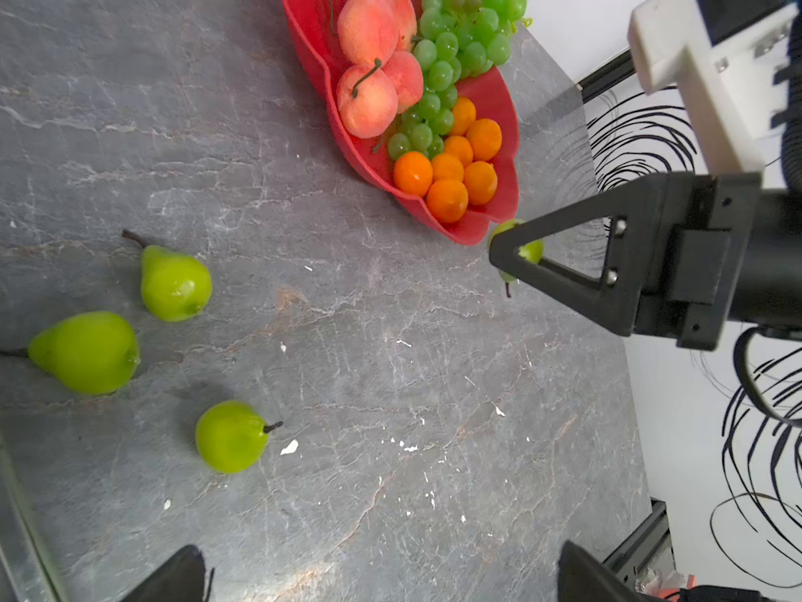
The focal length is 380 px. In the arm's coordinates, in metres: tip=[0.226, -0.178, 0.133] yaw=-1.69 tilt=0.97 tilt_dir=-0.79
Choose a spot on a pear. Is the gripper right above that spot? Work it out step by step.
Pear: pixel (177, 284)
Where the gripper would land: (209, 501)
Error right in the picture ≈ -0.031 m
Error up in the picture ≈ 0.089 m
Picture right, in the arm's axes = (cos(yaw), sin(yaw)) = (cos(-1.69), sin(-1.69)) = (-0.119, -0.993)
Picture up, in the arm's axes = (-sin(yaw), cos(yaw)) = (0.993, -0.119)
Move = error right × picture right + error up × picture up = -0.031 × (-0.119, -0.993) + 0.089 × (0.993, -0.119) = (0.092, 0.020) m
Target = tip + move = (0.226, -0.178) + (0.092, 0.020) = (0.318, -0.158) m
Length of the move = √(0.092² + 0.020²) = 0.094 m
Lined up (within 0.02 m)? 0.094 ≥ 0.02, so no
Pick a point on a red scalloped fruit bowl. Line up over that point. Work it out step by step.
Red scalloped fruit bowl: pixel (494, 93)
Where the gripper would land: (209, 501)
Error right in the picture ≈ 0.213 m
Error up in the picture ≈ 0.331 m
Picture right, in the arm's axes = (cos(yaw), sin(yaw)) = (cos(-1.69), sin(-1.69)) = (-0.119, -0.993)
Picture up, in the arm's axes = (-sin(yaw), cos(yaw)) = (0.993, -0.119)
Move = error right × picture right + error up × picture up = 0.213 × (-0.119, -0.993) + 0.331 × (0.993, -0.119) = (0.303, -0.251) m
Target = tip + move = (0.226, -0.178) + (0.303, -0.251) = (0.529, -0.429) m
Length of the move = √(0.303² + (-0.251)²) = 0.393 m
Lined up before the move (within 0.02 m)? 0.393 ≥ 0.02, so no
